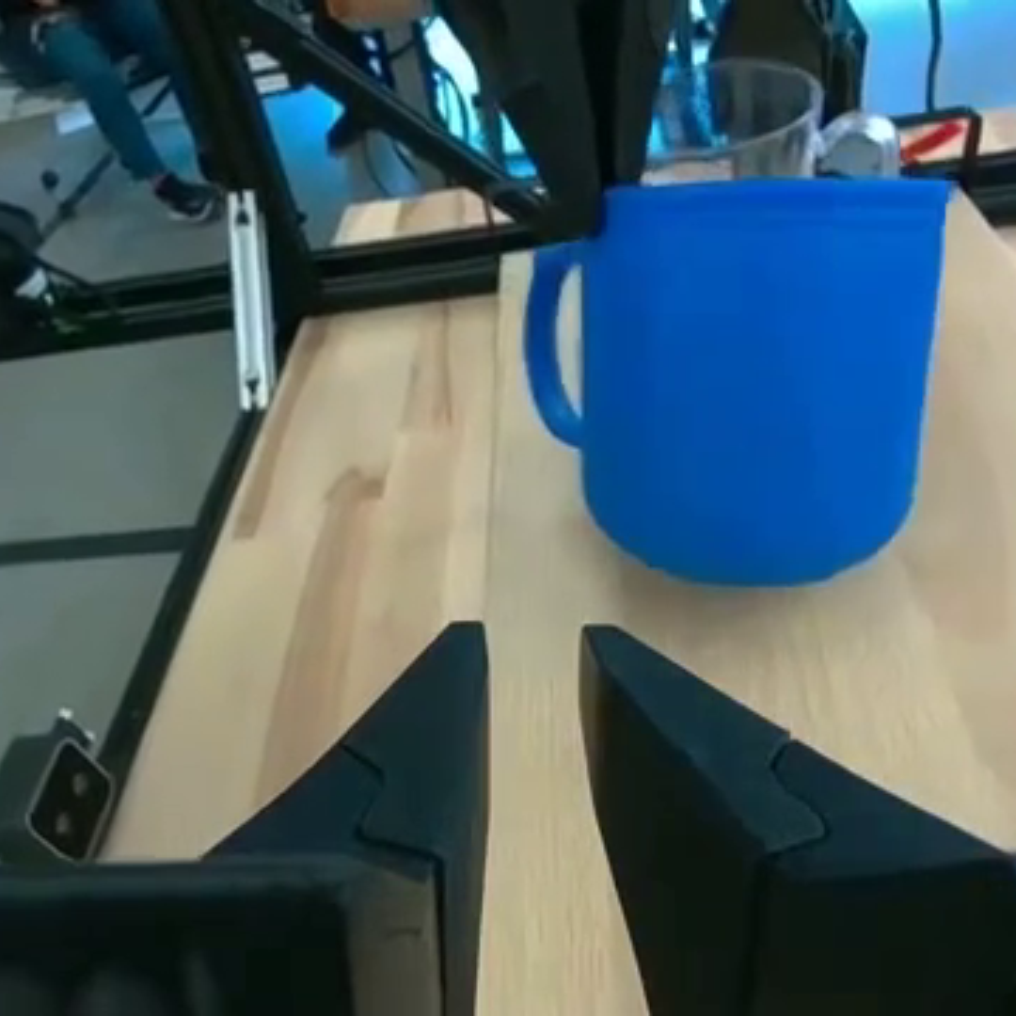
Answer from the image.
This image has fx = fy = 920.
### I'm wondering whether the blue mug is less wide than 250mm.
yes

